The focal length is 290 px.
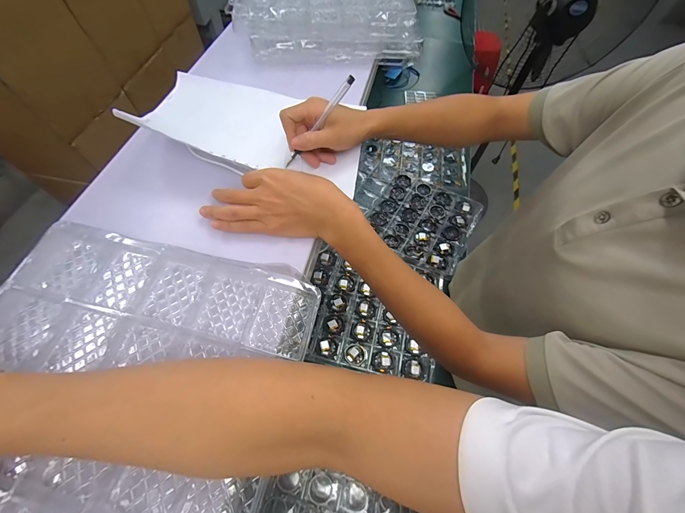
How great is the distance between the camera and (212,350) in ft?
0.900

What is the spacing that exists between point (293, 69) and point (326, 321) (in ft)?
1.806

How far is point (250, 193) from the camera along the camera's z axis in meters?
0.322

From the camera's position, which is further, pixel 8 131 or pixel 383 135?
pixel 8 131

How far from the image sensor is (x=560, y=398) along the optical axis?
27.2cm

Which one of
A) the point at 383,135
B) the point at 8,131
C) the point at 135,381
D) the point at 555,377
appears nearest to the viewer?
the point at 135,381

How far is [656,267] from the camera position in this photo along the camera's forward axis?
253 millimetres

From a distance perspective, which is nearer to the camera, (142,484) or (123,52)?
(142,484)

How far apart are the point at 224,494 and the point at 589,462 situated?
0.244 metres

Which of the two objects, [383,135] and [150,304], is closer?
[150,304]

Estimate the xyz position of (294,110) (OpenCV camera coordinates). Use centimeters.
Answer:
(-5.8, -17.6, 34.9)

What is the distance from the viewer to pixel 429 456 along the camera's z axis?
0.571ft

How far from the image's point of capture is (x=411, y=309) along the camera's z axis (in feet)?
1.054

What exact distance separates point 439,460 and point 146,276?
0.311 meters

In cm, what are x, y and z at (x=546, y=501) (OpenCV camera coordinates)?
(10.5, 12.6, 14.9)

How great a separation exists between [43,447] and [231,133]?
0.391 meters

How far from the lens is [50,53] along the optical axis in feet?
4.037

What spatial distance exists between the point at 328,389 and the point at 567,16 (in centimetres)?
144.8

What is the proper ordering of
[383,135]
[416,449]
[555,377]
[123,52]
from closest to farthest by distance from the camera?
1. [416,449]
2. [555,377]
3. [383,135]
4. [123,52]

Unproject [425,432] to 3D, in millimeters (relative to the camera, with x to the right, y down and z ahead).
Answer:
(51, 110, 181)

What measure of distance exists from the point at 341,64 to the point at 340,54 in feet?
0.047

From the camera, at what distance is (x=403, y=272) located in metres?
0.323

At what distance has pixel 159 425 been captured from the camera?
18.6 centimetres
